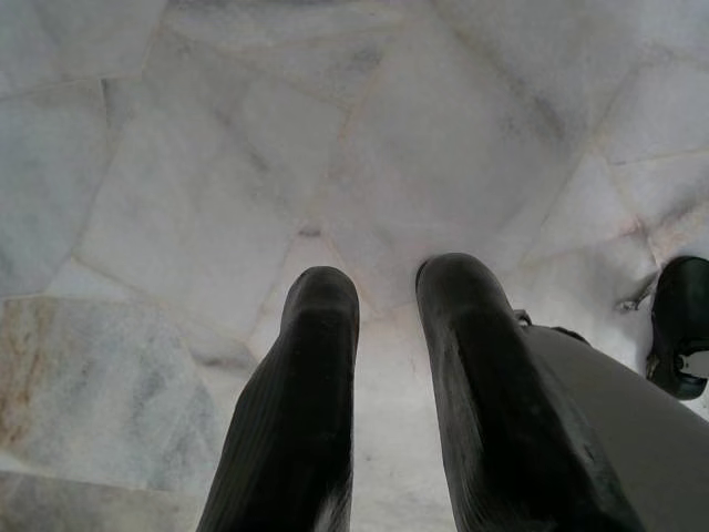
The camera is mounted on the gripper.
Say the depth of the floor near <223, 166>.
0.681 meters.

So how far is the floor near <223, 166> from the surface at <392, 175>?
0.256 meters.

Need depth of the surface at <370, 62> from the camera.
0.641 meters.

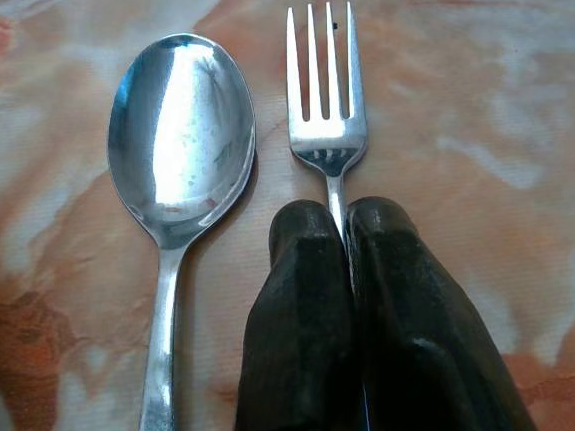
Say the depth of the fork near <328, 133>.
0.120 meters.

So how far is the surface at <307, 256> from the fork near <328, 133>?
0.052 meters.

Need depth of the surface at <425, 224> from the camera.
0.110 meters.

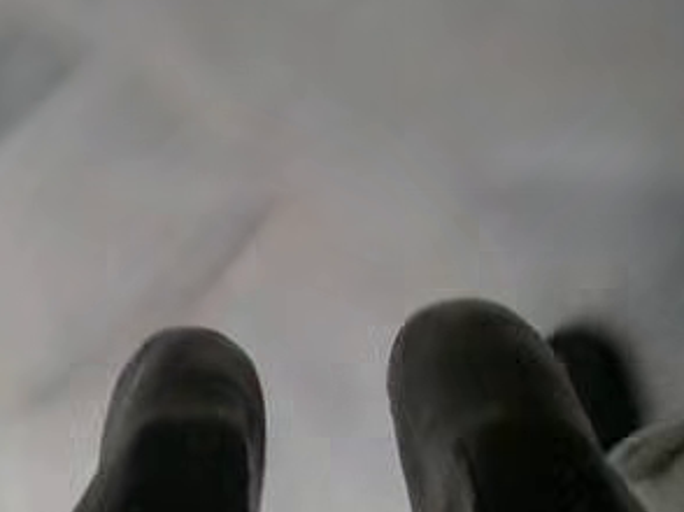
Say the depth of the surface at <205, 285>.
0.681 meters.

So how far is the surface at <210, 254> from the surface at <96, 352>?
0.117 meters.

Need depth of the surface at <210, 254> from the camera.
0.680 meters.

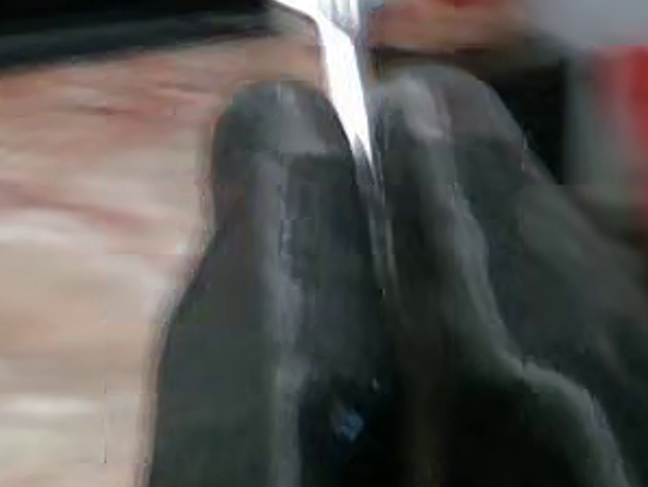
Say the depth of the surface at <85, 255>.
0.559 meters.

So how far is the surface at <16, 392> from the surface at <85, 255>?
0.144 meters.

Need depth of the surface at <57, 88> from the camera.
0.980 meters.

